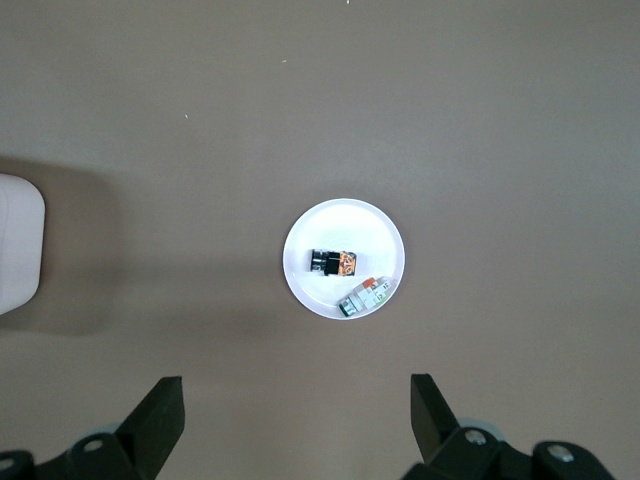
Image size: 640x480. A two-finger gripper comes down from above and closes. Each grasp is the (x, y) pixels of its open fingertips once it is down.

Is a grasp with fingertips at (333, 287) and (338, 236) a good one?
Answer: Yes

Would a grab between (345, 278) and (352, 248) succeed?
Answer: Yes

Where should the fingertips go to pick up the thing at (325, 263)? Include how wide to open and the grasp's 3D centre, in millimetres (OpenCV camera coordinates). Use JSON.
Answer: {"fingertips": [[331, 279], [334, 244]], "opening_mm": 55, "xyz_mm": [16, 31, 592]}

